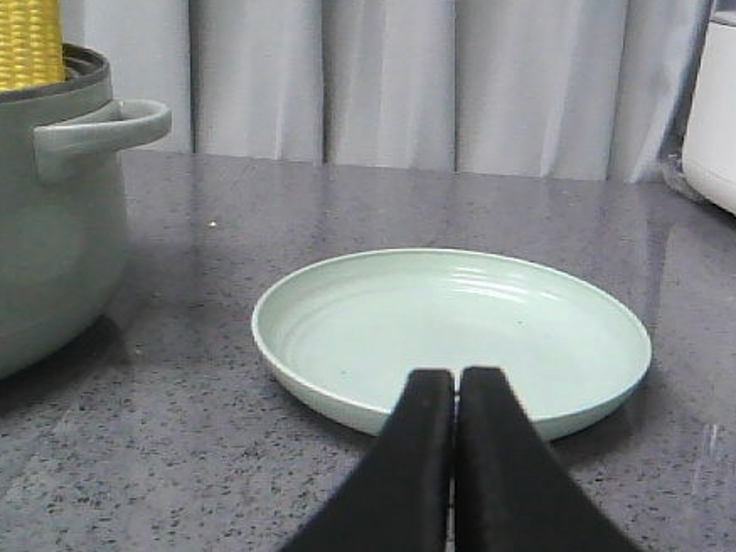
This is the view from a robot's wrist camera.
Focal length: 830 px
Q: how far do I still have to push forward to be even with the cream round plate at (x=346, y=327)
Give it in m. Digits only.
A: 0.296
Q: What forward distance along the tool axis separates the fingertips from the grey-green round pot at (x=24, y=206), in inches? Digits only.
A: 8.8
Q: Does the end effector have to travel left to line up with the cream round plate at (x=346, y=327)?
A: Yes.
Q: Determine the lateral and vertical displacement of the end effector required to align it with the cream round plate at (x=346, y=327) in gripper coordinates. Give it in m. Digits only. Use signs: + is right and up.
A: -0.058, -0.143
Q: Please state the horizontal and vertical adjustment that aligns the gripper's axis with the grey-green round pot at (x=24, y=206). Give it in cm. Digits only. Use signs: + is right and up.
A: -17.6, -4.6
